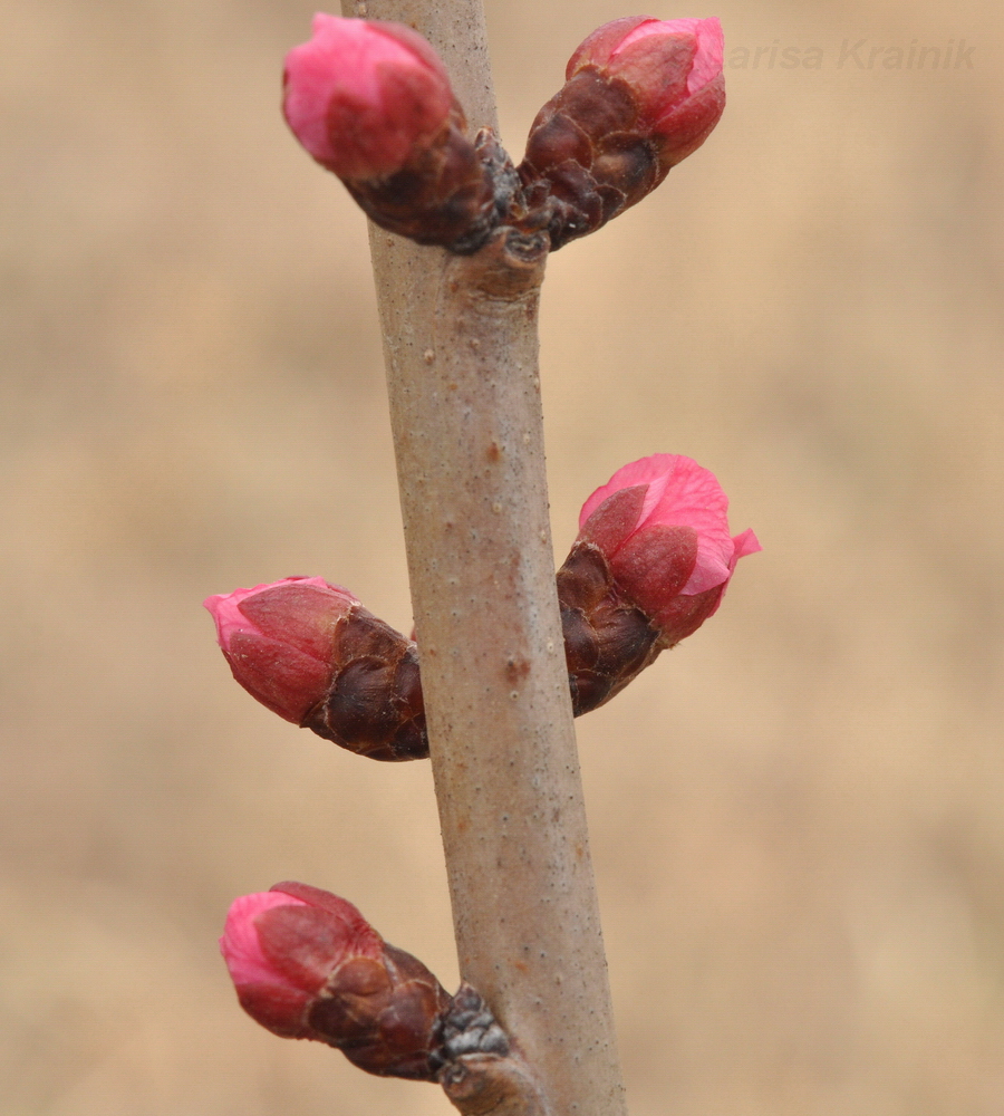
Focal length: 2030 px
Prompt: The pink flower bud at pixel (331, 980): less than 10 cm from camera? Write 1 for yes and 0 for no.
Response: 1

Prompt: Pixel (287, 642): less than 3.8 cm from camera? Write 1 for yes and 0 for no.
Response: 0

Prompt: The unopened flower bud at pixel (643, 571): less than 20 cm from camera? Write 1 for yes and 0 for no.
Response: 1

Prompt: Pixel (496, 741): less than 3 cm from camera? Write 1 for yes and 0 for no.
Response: 0

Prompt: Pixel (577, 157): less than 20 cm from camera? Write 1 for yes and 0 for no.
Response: 1

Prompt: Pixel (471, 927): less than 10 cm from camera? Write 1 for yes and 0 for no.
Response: 1

